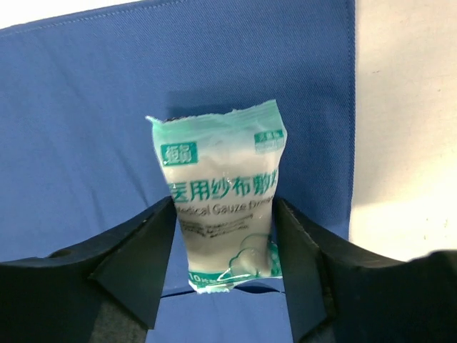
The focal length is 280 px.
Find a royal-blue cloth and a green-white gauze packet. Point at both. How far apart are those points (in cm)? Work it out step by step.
Royal-blue cloth: pixel (83, 75), depth: about 12.5 cm
Green-white gauze packet: pixel (218, 158), depth: about 11.6 cm
Offset in the image plane: about 7.2 cm
Depth offset = 12.5 - 11.6 = 0.9 cm
Distance = sqrt(offset in the image plane^2 + depth offset^2) = sqrt(7.2^2 + 0.9^2) = 7.3 cm
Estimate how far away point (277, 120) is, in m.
0.115
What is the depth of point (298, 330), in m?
0.094
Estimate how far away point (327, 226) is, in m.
0.156
